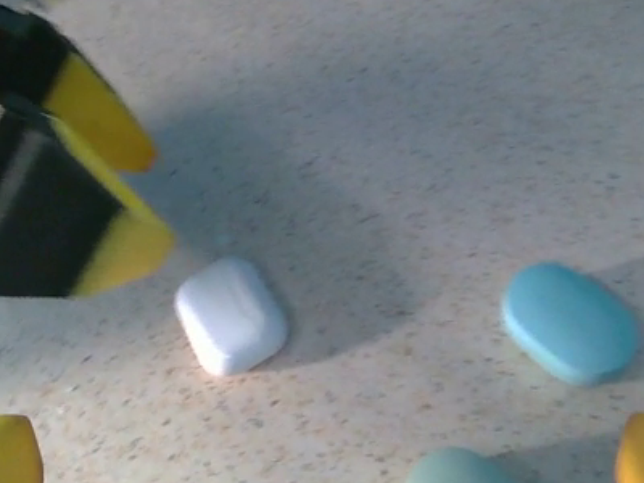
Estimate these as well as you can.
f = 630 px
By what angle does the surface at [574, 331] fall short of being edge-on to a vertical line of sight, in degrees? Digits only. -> 86
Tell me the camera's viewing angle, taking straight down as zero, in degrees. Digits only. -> 34
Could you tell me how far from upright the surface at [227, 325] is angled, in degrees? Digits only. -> 85
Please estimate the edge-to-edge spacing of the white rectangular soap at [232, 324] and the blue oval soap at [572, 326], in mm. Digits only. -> 101
